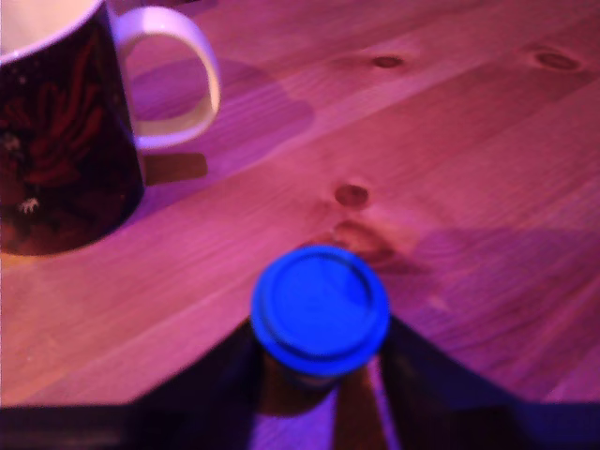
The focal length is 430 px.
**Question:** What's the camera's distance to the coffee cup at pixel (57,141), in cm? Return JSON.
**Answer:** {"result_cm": 12.1}

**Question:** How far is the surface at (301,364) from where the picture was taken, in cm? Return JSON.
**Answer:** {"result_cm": 9.4}

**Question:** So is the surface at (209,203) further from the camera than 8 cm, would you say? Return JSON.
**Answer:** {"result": true}

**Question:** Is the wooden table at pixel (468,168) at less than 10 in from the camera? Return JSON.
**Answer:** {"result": true}

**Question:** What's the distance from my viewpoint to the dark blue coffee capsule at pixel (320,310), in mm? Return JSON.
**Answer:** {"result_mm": 98}

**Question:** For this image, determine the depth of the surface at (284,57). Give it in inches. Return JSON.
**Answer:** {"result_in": 9.4}

